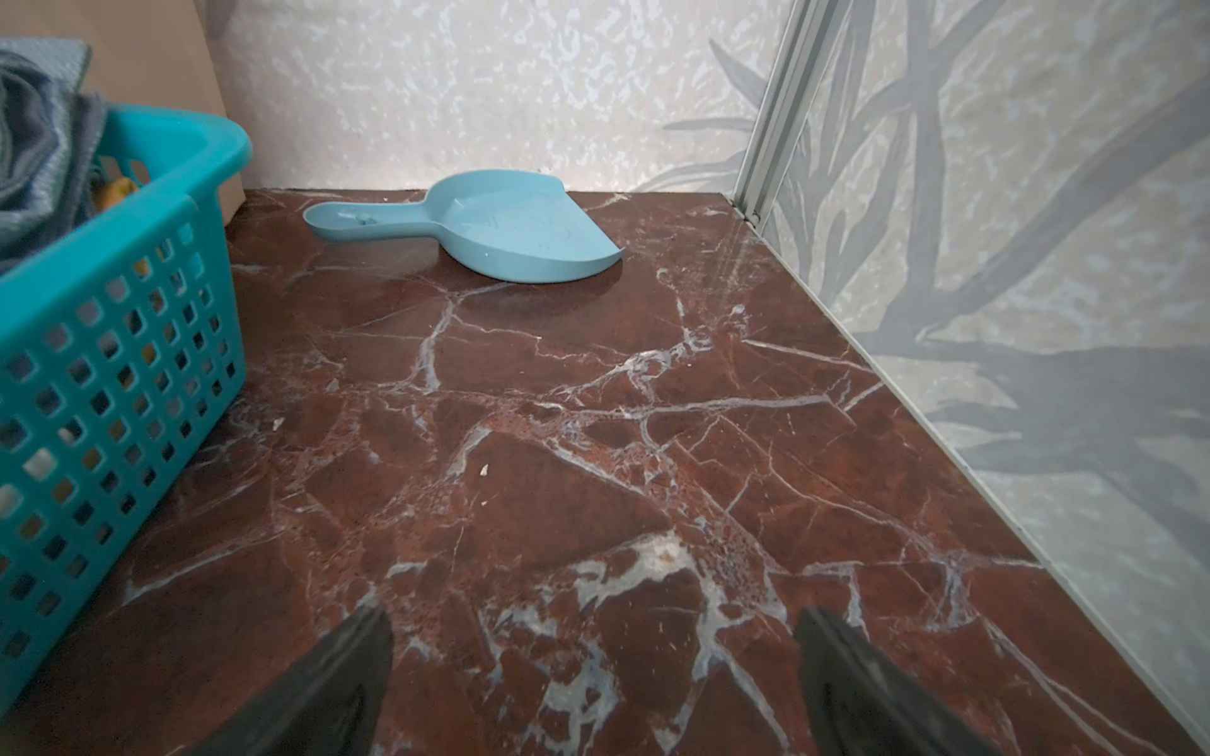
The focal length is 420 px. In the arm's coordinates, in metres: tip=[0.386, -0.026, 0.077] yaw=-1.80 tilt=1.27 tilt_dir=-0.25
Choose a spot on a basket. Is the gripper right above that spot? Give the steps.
Basket: pixel (120, 324)
Going straight down, the gripper lands at: (580, 700)
Gap right in the image ≈ -0.148 m
Gap up in the image ≈ 0.068 m
Image right, in the arm's axes = (cos(yaw), sin(yaw)) = (cos(-1.80), sin(-1.80)) = (-0.227, -0.974)
Image up, in the arm's axes = (-sin(yaw), cos(yaw)) = (0.974, -0.227)
Move = gap right * image right + gap up * image up = -0.148 * (-0.227, -0.974) + 0.068 * (0.974, -0.227) = (0.100, 0.129) m
Target = tip + move = (0.386, -0.026) + (0.100, 0.129) = (0.486, 0.103) m
Distance to move = sqrt(0.100^2 + 0.129^2) = 0.163 m
Lined up (within 0.02 m)? 0.163 >= 0.02, so no
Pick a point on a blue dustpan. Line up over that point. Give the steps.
Blue dustpan: pixel (506, 222)
Going straight down, the gripper lands at: (580, 700)
Gap right in the image ≈ -0.072 m
Gap up in the image ≈ 0.293 m
Image right, in the arm's axes = (cos(yaw), sin(yaw)) = (cos(-1.80), sin(-1.80)) = (-0.227, -0.974)
Image up, in the arm's axes = (-sin(yaw), cos(yaw)) = (0.974, -0.227)
Move = gap right * image right + gap up * image up = -0.072 * (-0.227, -0.974) + 0.293 * (0.974, -0.227) = (0.302, 0.004) m
Target = tip + move = (0.386, -0.026) + (0.302, 0.004) = (0.688, -0.022) m
Distance to move = sqrt(0.302^2 + 0.004^2) = 0.302 m
Lined up before the move (within 0.02 m)? 0.302 >= 0.02, so no
